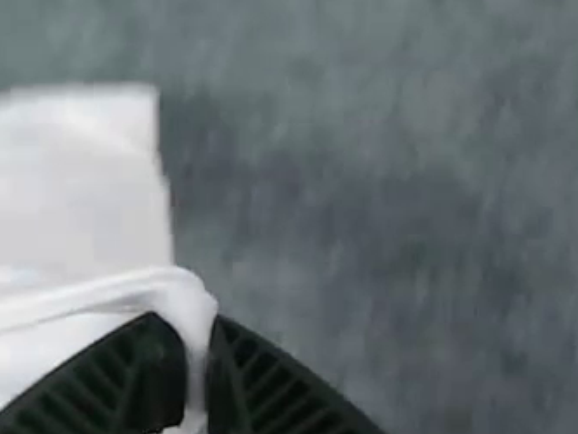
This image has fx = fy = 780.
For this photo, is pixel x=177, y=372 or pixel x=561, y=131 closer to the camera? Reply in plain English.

pixel x=177, y=372

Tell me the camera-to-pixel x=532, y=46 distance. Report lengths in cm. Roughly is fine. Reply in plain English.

27 centimeters.

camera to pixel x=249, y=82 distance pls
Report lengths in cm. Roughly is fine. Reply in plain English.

Roughly 24 centimeters from the viewpoint.

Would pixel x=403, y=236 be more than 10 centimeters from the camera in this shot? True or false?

True.

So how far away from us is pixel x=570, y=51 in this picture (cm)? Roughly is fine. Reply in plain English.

About 27 centimeters from the camera.

